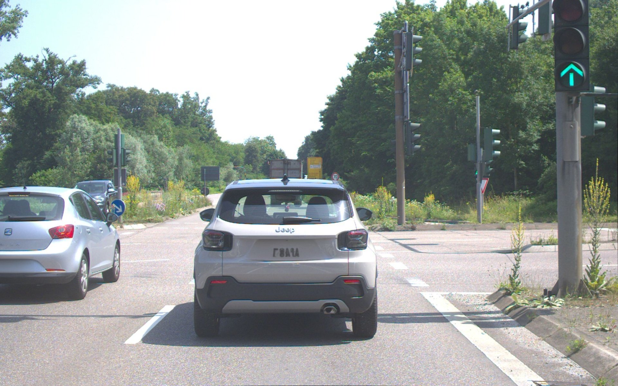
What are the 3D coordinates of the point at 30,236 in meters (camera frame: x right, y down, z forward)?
(-3.29, 0.57, 13.12)

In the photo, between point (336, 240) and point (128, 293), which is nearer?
point (336, 240)

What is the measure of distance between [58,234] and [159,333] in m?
2.82

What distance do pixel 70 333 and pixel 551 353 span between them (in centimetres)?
470

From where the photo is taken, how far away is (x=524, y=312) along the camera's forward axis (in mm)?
12257

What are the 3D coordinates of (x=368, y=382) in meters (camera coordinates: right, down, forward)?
(0.47, 1.47, 8.47)

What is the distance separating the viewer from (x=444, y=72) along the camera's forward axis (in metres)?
67.3

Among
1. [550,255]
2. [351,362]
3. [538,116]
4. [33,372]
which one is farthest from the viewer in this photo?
[538,116]

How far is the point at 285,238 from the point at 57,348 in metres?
2.31

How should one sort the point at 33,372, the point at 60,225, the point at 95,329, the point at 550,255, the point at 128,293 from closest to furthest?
1. the point at 33,372
2. the point at 95,329
3. the point at 60,225
4. the point at 128,293
5. the point at 550,255

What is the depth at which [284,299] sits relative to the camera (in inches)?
386

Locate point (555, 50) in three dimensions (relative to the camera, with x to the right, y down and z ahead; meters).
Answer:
(16.78, -9.29, 74.57)

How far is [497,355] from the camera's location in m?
9.72

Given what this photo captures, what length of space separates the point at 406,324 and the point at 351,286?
2.35 meters

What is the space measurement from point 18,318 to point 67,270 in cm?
117

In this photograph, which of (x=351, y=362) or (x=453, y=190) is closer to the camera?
(x=351, y=362)

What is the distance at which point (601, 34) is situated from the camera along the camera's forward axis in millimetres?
74508

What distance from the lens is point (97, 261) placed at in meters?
14.4

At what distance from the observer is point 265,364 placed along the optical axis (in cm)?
936

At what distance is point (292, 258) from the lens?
32.5 ft

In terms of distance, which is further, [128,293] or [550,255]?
[550,255]

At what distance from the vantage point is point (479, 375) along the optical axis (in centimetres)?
870

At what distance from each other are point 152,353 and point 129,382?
1.53 meters
